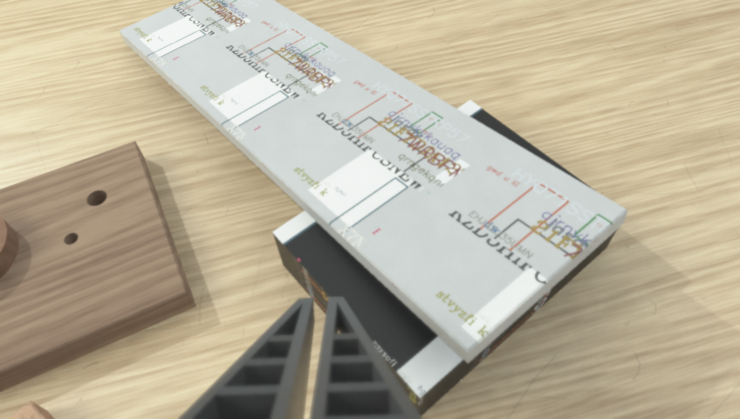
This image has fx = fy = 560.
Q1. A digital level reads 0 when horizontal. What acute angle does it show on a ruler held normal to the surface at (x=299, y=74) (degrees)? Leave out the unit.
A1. 82

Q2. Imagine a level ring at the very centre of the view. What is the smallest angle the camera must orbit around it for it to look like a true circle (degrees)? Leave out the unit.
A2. 35

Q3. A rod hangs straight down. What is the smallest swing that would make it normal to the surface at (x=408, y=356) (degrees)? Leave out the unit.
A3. 0

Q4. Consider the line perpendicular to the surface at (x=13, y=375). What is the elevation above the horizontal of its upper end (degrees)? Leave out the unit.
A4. 0

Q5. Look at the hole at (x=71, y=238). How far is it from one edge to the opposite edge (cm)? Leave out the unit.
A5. 0.4

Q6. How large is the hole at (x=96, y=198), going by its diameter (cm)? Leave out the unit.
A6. 0.6

